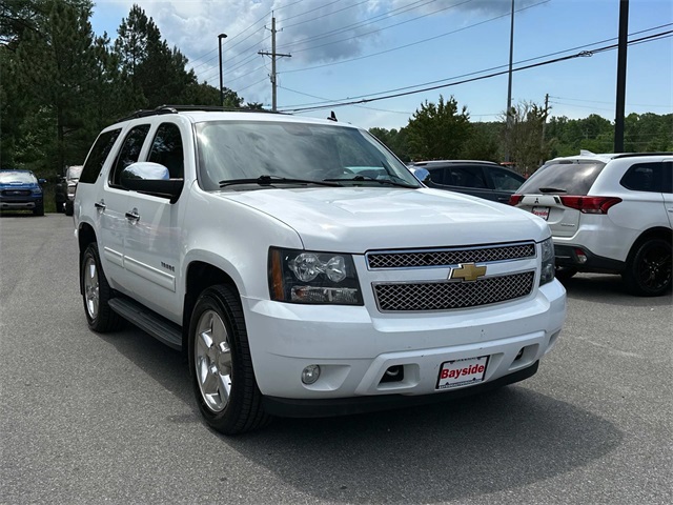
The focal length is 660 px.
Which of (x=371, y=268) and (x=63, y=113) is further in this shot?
(x=63, y=113)

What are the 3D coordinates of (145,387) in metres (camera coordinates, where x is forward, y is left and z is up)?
(4.65, 1.34, -0.95)

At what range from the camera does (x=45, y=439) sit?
3.73 meters

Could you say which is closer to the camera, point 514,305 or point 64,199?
point 514,305

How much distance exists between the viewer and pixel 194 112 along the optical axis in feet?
16.4

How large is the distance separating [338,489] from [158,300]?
215cm

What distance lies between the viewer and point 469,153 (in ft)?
149

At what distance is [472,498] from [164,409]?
207 centimetres

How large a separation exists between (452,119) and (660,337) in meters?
39.8

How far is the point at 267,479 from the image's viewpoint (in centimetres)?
325

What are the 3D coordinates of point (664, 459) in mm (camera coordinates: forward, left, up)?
(3500, -1730, -1092)

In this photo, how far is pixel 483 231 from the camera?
3514 millimetres

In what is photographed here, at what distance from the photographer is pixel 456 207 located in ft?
12.7

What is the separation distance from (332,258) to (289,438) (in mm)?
1168

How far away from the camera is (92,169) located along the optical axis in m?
6.45

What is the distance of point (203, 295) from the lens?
12.6 feet

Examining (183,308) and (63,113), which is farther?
(63,113)

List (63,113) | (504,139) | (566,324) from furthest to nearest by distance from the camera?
(504,139) → (63,113) → (566,324)

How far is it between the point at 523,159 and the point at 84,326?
41083 mm

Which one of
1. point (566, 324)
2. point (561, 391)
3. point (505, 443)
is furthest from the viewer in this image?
point (566, 324)

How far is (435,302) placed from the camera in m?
3.36

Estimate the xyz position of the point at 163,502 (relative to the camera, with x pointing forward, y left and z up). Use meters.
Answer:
(3.02, 0.79, -1.14)

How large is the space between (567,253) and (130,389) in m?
5.56
